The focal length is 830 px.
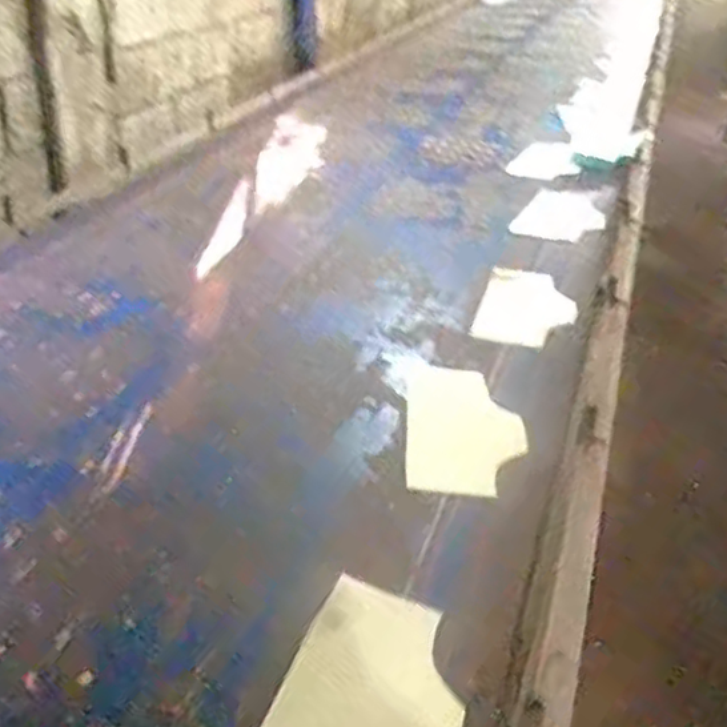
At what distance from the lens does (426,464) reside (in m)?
1.159

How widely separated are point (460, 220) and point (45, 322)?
1.069 metres

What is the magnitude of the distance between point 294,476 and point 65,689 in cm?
43.4

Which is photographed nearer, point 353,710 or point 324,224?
point 353,710

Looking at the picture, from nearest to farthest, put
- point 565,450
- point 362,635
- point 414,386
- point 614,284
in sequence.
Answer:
1. point 362,635
2. point 565,450
3. point 414,386
4. point 614,284

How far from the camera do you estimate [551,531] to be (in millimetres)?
1037

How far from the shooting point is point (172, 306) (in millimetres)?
1586

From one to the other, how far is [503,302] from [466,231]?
43.6 centimetres

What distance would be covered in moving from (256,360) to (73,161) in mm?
1498

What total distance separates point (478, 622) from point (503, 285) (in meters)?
0.962

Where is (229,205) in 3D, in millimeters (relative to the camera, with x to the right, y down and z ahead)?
(-362, -426, 2219)

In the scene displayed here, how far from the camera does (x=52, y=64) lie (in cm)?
264.7

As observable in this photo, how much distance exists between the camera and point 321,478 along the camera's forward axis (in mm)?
1115

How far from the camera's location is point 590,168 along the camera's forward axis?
104.72 inches

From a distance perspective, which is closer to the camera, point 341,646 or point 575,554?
point 341,646

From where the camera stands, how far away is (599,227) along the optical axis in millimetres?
2086

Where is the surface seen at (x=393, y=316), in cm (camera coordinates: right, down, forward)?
(5.6, -9.0, 159.0)

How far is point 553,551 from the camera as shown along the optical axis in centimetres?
99.3

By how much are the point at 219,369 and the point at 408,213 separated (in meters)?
0.938

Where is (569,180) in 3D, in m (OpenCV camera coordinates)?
(0.615, -0.550, 2.567)

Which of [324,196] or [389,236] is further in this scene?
[324,196]

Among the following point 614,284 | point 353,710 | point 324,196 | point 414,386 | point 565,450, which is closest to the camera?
point 353,710

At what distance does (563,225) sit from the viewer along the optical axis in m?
2.066
